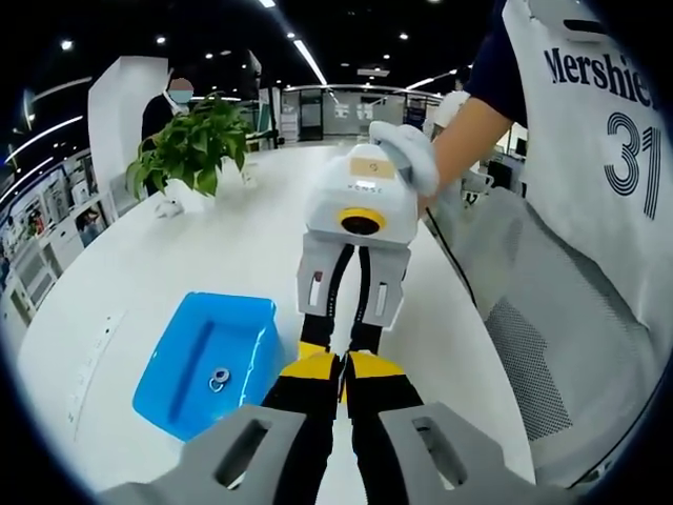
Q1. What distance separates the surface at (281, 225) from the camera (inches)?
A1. 19.1 inches

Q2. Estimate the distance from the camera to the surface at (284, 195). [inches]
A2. 25.6 inches

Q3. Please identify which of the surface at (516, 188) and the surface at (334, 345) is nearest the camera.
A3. the surface at (334, 345)

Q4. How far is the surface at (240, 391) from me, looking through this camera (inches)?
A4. 7.1 inches

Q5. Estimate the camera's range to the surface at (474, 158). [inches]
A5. 9.4 inches

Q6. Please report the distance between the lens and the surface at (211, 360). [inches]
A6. 8.2 inches

